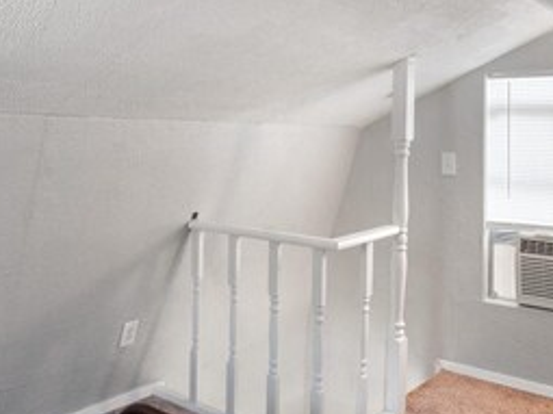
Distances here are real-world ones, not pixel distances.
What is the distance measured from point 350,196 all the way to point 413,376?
3.89 feet

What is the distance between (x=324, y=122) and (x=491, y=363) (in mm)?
1661

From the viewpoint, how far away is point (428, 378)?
397 centimetres

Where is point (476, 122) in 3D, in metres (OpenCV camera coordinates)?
(1.16, -0.50, 3.74)

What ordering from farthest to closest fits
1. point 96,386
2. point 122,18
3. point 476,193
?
point 476,193 → point 96,386 → point 122,18

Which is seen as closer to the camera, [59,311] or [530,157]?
[59,311]

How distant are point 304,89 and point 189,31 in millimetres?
1026

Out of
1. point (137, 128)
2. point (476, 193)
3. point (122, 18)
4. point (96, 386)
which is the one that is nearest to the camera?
point (122, 18)

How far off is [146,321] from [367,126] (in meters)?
1.94

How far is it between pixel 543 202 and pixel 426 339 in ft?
3.57

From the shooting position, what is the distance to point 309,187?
4010mm

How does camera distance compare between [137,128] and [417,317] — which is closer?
[137,128]

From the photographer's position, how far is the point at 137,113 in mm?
2531

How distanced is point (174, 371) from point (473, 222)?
6.15ft

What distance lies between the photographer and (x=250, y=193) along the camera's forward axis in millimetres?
3554

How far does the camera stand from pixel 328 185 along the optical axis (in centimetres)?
421

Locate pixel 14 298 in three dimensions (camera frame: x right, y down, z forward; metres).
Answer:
(-1.02, 0.34, 2.56)

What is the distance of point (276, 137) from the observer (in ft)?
11.3

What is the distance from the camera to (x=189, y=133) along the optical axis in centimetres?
286

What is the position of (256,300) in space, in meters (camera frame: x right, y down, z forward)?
(-0.12, 0.54, 3.94)

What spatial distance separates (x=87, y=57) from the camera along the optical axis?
6.53 ft

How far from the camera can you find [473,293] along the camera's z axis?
3834 millimetres

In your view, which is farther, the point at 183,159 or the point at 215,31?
the point at 183,159
